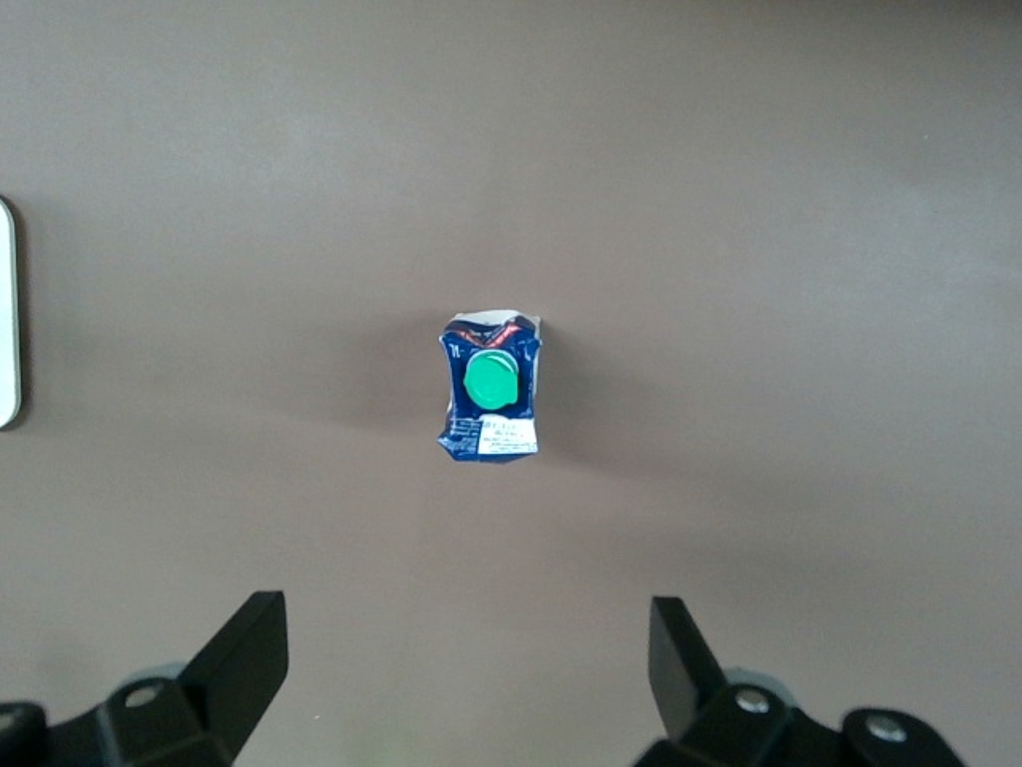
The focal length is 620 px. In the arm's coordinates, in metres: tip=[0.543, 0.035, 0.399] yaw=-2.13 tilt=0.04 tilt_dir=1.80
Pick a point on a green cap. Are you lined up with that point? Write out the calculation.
Green cap: at (491, 376)
Where the gripper would land: (503, 437)
Gap right in the picture ≈ -0.007 m
Gap up in the picture ≈ 0.037 m
Picture right, in the arm's axes = (cos(yaw), sin(yaw)) = (cos(-2.13), sin(-2.13)) = (-0.531, -0.848)
Picture up, in the arm's axes = (-sin(yaw), cos(yaw)) = (0.848, -0.531)
Move = gap right × picture right + gap up × picture up = -0.007 × (-0.531, -0.848) + 0.037 × (0.848, -0.531) = (0.035, -0.014) m
New position = tip + move = (0.543, 0.035) + (0.035, -0.014) = (0.578, 0.021) m
Distance to move = √(0.035² + (-0.014)²) = 0.038 m
Lined up (within 0.02 m)? 0.038 ≥ 0.02, so no
